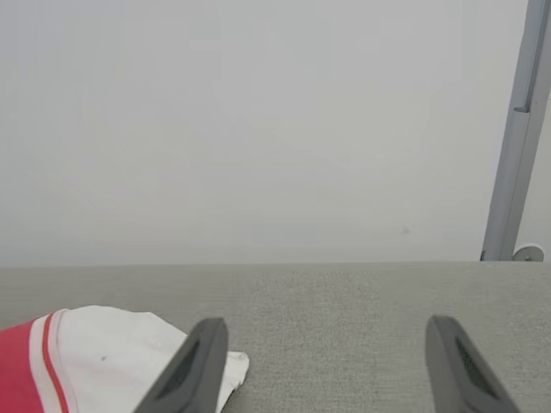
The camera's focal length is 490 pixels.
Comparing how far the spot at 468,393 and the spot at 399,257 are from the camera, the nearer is the spot at 468,393.
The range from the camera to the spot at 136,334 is 28.8 cm.
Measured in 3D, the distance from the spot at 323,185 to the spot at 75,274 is 28.7 cm.
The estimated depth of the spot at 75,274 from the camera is 45.2 cm.
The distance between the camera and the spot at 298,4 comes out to 50.4 cm.
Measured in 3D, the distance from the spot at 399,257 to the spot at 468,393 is 56.6 cm.
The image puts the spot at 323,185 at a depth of 59.0 cm.
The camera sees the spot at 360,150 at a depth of 56.7 cm.
